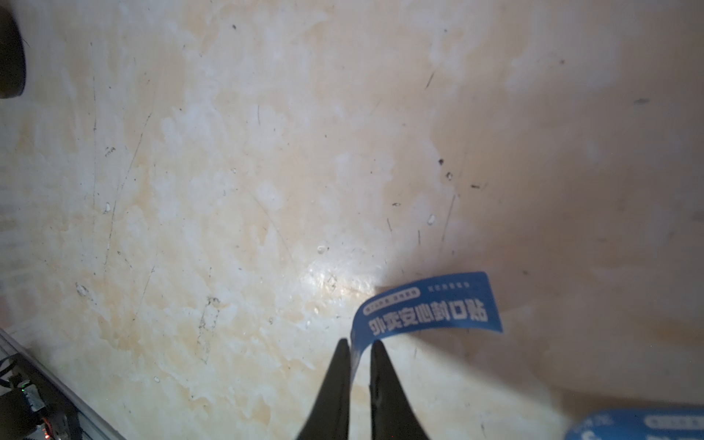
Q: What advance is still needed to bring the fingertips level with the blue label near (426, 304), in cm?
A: 1.3 cm
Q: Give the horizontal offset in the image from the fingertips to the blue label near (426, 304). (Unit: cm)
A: Right: 2.9 cm
